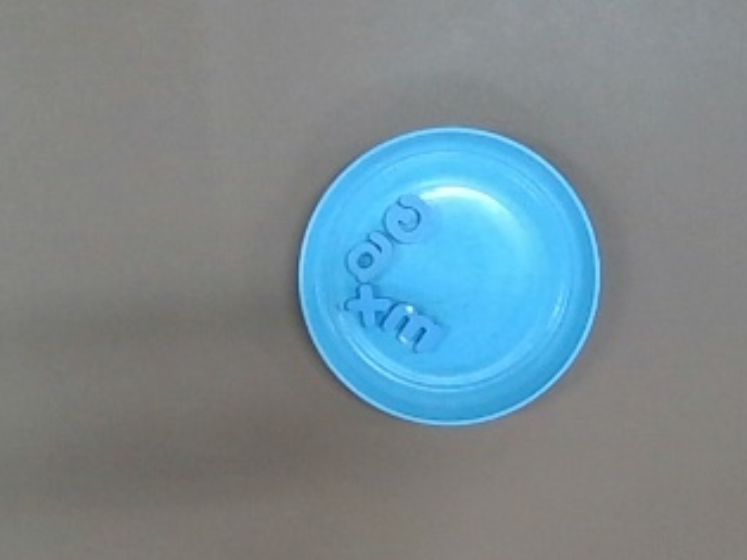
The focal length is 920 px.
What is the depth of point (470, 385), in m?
0.628
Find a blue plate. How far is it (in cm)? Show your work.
Position in the image: (447, 264)
Endpoints: (299, 276), (598, 276)
Apparent size = 598 - 299 = 299 px
True size ≈ 19.7 cm
Distance from the camera = focal length * true size / apparent size = 920 * 19.7 / 299 = 60.6 cm
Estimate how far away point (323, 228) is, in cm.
60.3
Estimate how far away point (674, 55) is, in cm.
60.0
